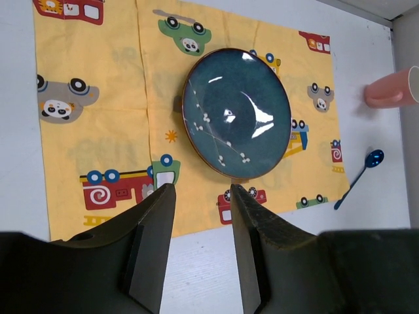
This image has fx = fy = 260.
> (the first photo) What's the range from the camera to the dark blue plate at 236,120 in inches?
Around 17.0 inches.
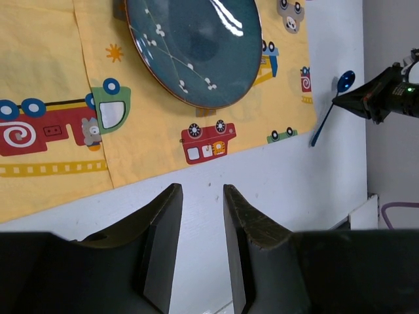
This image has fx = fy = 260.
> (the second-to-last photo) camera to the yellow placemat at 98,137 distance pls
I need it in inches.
Around 13.1 inches.
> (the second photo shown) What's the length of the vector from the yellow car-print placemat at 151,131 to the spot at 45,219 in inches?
Around 5.8 inches.
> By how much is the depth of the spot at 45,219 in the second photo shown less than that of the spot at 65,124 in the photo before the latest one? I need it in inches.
2.4 inches.
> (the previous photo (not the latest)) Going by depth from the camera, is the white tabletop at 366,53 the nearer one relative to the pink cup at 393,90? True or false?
False.
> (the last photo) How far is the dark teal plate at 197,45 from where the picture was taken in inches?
Around 13.5 inches.
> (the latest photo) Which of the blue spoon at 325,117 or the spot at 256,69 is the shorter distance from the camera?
The spot at 256,69.
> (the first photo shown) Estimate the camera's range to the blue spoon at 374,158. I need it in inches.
Around 24.0 inches.
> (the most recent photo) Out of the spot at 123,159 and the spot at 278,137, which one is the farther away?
The spot at 278,137.
